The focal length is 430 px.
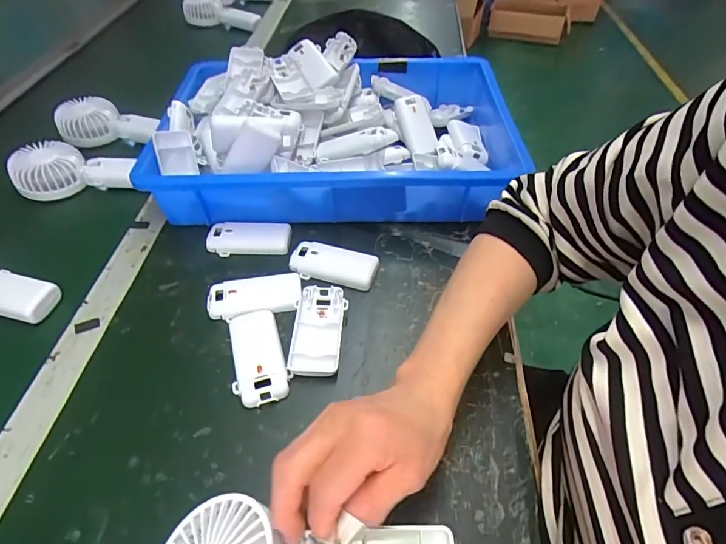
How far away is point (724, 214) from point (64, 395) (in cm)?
48.9

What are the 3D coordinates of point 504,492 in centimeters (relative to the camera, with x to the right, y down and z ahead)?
(10.5, 16.5, 32.1)

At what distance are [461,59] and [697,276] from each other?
0.532 meters

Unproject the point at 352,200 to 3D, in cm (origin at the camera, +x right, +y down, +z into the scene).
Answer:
(-1.2, -7.9, 47.4)

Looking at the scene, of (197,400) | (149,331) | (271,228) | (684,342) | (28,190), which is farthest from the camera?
(28,190)

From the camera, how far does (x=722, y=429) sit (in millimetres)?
180

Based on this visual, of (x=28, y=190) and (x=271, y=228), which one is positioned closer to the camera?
(x=271, y=228)

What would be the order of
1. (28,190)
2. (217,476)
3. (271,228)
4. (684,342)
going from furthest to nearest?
(28,190)
(271,228)
(217,476)
(684,342)

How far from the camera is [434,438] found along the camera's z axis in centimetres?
25.5

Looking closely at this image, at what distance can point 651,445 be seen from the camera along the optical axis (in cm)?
21.4

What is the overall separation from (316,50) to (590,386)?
572 millimetres

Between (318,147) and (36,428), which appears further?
(318,147)

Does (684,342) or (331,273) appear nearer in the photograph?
(684,342)

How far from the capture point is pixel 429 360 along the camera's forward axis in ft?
0.991

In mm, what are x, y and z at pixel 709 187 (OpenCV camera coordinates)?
(168, -41, 208)

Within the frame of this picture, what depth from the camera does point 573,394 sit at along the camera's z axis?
0.895ft

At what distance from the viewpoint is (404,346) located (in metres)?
0.404

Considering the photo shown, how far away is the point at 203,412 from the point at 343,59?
50.7cm

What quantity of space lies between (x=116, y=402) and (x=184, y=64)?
1104 millimetres

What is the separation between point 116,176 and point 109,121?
0.460 ft

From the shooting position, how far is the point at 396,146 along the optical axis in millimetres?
568

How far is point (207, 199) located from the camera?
0.477 meters

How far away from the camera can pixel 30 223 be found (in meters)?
1.139
